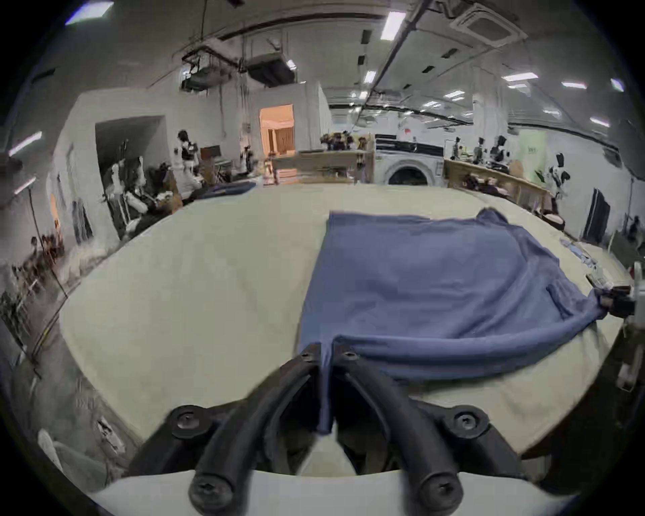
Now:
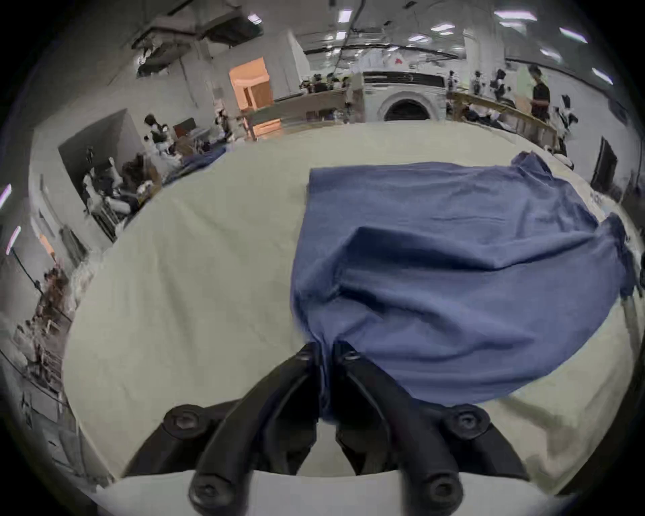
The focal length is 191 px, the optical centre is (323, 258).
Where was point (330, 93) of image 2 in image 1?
[346, 153]
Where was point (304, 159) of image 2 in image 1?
[323, 204]
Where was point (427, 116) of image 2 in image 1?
[426, 182]
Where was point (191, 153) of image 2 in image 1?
[211, 178]
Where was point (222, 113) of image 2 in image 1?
[247, 149]
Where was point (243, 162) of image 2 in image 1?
[274, 197]
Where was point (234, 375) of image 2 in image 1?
[278, 298]
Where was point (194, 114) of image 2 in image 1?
[221, 143]
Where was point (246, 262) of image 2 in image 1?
[287, 252]
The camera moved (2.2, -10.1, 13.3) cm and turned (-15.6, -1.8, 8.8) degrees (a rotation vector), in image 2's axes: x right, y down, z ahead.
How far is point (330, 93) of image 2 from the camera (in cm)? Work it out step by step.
In image 1: (346, 153)
Lens distortion: too large to triangulate
Depth ≈ 91.7 cm
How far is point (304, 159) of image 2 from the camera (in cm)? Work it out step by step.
In image 1: (323, 204)
Lens distortion: too large to triangulate
Depth ≈ 40.2 cm
